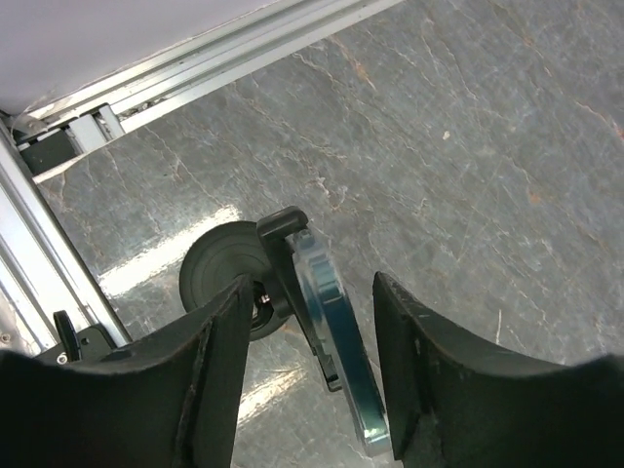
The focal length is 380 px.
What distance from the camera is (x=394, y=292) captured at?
4.92 inches

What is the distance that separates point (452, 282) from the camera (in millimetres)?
408

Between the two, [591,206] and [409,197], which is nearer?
[409,197]

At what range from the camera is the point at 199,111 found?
36.2 cm

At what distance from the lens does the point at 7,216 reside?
32.4 centimetres

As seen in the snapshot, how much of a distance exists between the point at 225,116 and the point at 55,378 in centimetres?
35.3

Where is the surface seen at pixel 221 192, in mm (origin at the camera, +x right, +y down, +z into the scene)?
(-91, -41, 362)

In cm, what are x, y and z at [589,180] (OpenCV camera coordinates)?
(32.2, -6.5, 44.8)

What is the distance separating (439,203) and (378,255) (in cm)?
8.8

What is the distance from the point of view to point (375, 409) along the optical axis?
0.137 m

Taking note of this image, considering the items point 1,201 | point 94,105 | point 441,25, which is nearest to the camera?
point 1,201

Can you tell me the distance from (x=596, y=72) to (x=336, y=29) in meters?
0.322

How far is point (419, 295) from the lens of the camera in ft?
1.311

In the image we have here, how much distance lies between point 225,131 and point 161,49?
0.121 metres

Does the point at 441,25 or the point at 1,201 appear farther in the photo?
the point at 441,25

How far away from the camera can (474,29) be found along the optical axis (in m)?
0.424

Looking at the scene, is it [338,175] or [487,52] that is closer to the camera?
[338,175]

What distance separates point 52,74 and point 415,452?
414 mm

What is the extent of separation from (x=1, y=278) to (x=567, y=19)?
0.651 m

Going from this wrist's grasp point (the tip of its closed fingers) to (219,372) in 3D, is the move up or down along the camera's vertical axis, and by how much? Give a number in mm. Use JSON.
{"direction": "down", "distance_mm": 17}

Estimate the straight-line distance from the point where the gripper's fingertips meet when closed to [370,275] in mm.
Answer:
248

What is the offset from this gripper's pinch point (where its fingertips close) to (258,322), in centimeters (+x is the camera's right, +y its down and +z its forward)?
(-5.1, 5.9, 19.3)

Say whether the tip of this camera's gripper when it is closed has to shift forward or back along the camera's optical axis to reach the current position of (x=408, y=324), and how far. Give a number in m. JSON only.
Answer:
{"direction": "back", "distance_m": 0.052}

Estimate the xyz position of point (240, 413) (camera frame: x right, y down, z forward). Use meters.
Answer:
(-0.073, 0.169, 0.359)

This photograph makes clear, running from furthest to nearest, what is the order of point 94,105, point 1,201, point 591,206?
point 591,206 > point 94,105 > point 1,201

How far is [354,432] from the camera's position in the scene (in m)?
0.380

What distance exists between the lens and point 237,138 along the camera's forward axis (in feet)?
1.204
